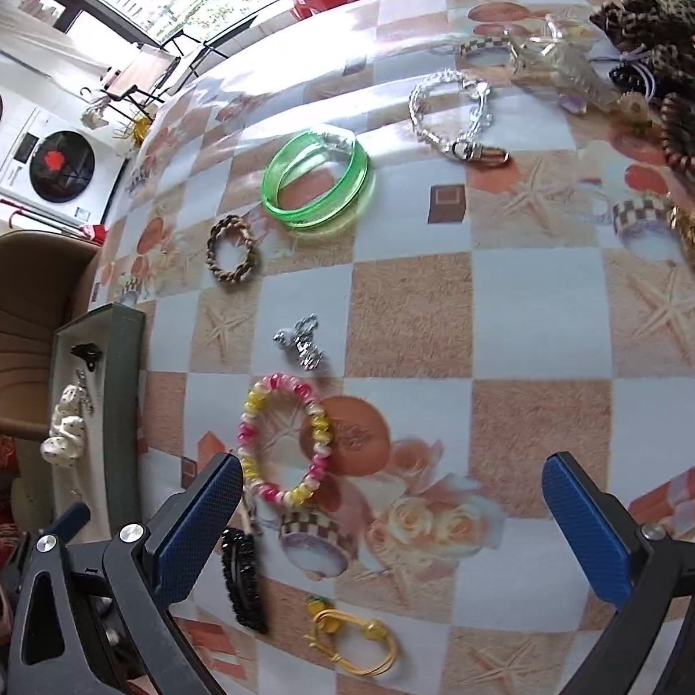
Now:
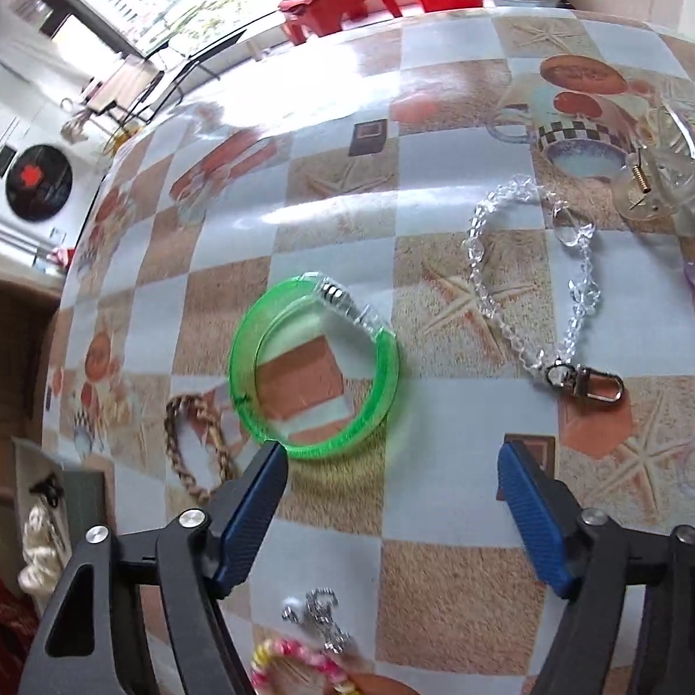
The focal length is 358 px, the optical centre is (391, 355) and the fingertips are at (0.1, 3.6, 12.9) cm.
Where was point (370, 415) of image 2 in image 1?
[346, 186]
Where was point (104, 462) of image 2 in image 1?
[146, 305]
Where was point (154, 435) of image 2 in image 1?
[196, 261]
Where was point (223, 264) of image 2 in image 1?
[259, 145]
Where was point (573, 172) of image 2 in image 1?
[482, 64]
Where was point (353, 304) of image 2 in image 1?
[339, 139]
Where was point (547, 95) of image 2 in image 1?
[470, 27]
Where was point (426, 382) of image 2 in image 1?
[383, 169]
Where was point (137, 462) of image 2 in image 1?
[179, 287]
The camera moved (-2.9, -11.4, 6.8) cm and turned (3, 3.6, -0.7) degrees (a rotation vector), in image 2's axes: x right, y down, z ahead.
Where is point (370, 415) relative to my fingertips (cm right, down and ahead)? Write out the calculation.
In image 1: (346, 186)
Lens distortion: too large to triangulate
Depth ≈ 13.0 cm
Right of the camera = (x - centre x) × depth / focal length = (370 - 391) × 13.0 / 358 = -0.8 cm
Down from the camera = (y - centre y) × depth / focal length = (415 - 355) × 13.0 / 358 = 2.2 cm
Offset = (right, down, depth) - fingertips = (-0.8, 2.2, 13.0) - (0.1, 3.6, 12.9) = (-0.9, -1.4, 0.1) cm
If I closed now, would that point be between the fingertips? maybe
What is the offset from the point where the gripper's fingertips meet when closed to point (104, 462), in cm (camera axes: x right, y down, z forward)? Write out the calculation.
In image 1: (146, 305)
Lens distortion: too large to triangulate
Depth ≈ 19.2 cm
Right of the camera ≈ -21.3 cm
Down from the camera ≈ 8.0 cm
Offset = (right, down, depth) - fingertips = (-21.3, 8.0, 19.2) - (0.1, 3.6, 12.9) = (-21.4, 4.4, 6.3) cm
If I closed now, would that point be between the fingertips? no
